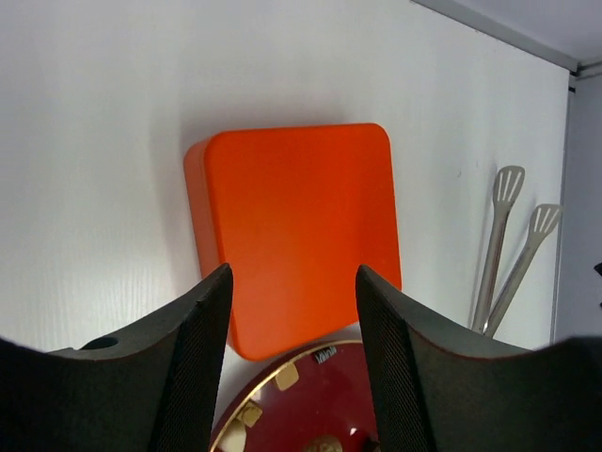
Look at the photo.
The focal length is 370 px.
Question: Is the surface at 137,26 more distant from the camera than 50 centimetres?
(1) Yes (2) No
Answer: (2) No

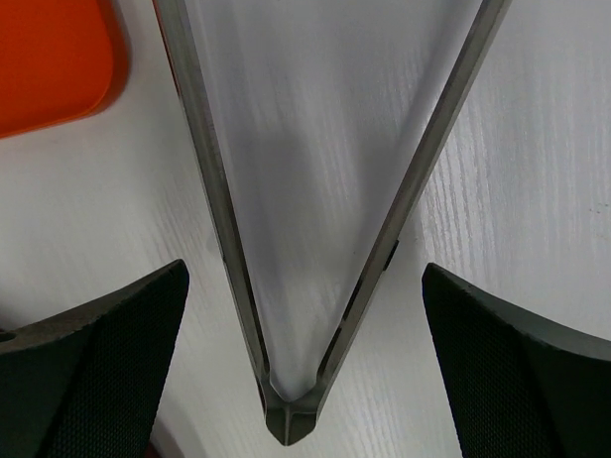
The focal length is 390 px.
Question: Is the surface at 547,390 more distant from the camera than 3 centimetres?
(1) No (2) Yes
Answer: (2) Yes

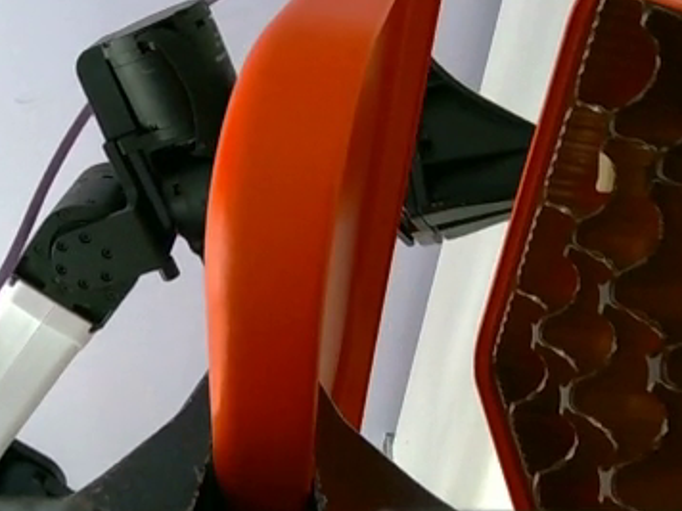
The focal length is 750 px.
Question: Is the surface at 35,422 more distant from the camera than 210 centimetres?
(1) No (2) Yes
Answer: (1) No

